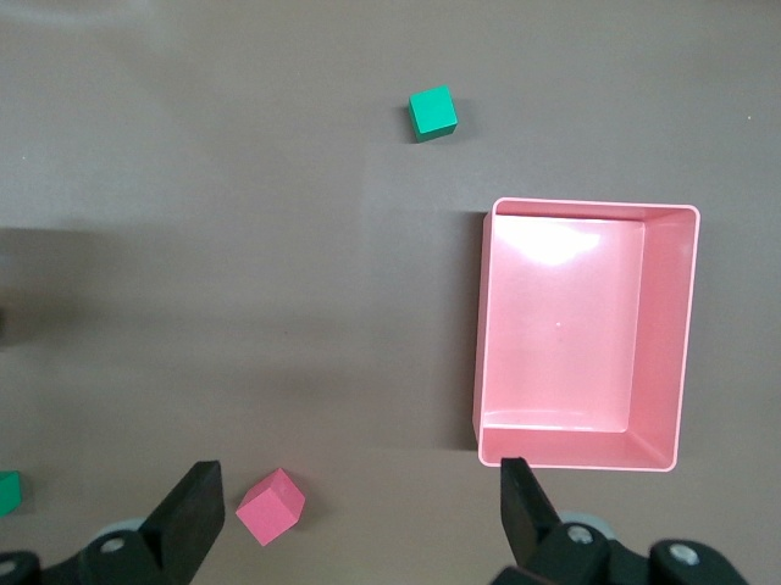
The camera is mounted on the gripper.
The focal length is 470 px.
Input: Check this for me: is the green cube at column 432, row 110 wider than 10 cm?
1) Yes
2) No
Output: 2)
Input: Horizontally in the photo, is the path from the pink bin at column 587, row 280 to the green cube at column 432, row 110 to the right or to the left?
1) right
2) left
Output: 2)
Input: In this photo, which way must the pink bin at column 587, row 280 travel vertically to reach the green cube at column 432, row 110: up or down?
1) down
2) up
Output: 2)
